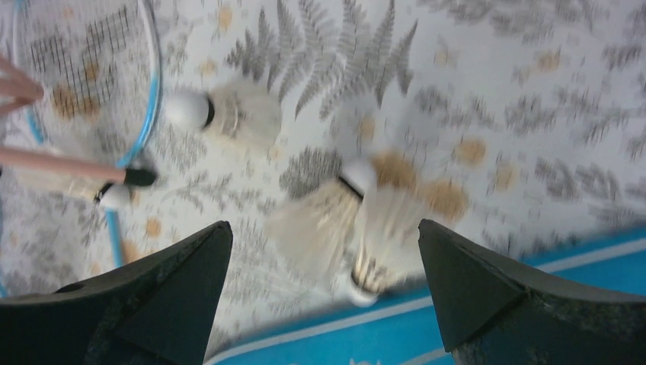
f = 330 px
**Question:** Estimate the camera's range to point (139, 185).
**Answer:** 308 mm

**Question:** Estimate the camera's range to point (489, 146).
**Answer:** 217 mm

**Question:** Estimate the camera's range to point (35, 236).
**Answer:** 393 mm

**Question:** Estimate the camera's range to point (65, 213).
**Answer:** 370 mm

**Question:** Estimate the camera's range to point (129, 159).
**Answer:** 321 mm

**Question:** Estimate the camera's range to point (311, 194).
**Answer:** 264 mm

